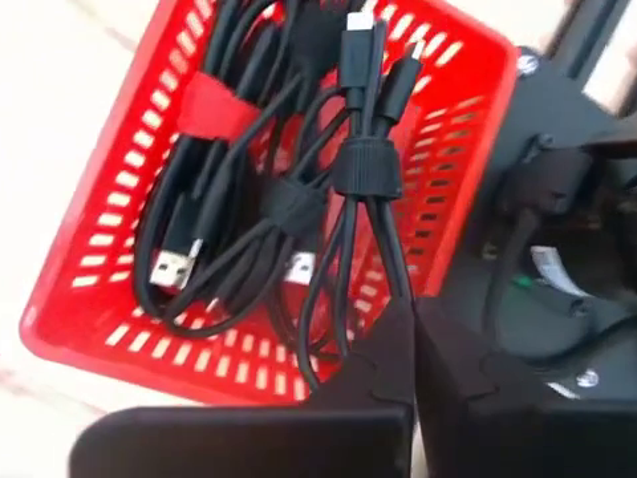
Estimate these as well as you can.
Question: Can I get the width of the metal connector at pixel (174, 264)?
Answer: 1.2 centimetres

